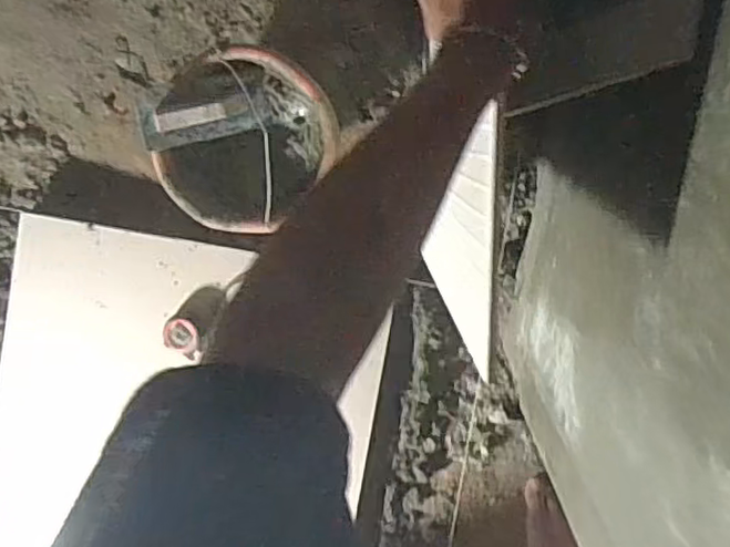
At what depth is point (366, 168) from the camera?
101.9 cm

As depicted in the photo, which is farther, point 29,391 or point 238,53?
point 29,391

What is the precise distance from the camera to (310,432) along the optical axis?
1068 mm

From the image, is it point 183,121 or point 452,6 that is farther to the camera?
point 183,121

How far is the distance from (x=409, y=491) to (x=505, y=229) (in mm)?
451

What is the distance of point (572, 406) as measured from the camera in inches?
28.55

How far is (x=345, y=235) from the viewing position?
105.4cm

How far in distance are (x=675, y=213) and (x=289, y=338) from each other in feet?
2.084

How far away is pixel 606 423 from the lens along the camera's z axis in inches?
24.03

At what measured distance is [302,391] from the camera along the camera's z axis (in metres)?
1.063

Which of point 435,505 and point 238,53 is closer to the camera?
point 238,53

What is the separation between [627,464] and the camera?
55.1 cm

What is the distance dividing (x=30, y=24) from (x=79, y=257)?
1.218 feet

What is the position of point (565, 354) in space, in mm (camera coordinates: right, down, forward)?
(218, 86, 773)

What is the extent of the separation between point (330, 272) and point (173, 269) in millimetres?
259

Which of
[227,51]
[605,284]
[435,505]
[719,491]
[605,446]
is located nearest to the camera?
[719,491]

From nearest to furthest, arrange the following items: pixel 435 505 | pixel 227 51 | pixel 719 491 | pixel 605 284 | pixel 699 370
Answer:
pixel 719 491
pixel 699 370
pixel 605 284
pixel 227 51
pixel 435 505

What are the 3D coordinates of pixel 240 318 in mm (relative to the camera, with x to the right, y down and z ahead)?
(-170, 58, 987)

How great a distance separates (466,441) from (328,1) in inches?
29.08

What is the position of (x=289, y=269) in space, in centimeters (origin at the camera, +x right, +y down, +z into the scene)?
(-10.9, -0.9, 103.2)

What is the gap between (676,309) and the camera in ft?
1.674

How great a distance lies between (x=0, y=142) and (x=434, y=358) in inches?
30.36

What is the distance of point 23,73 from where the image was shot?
1101 mm
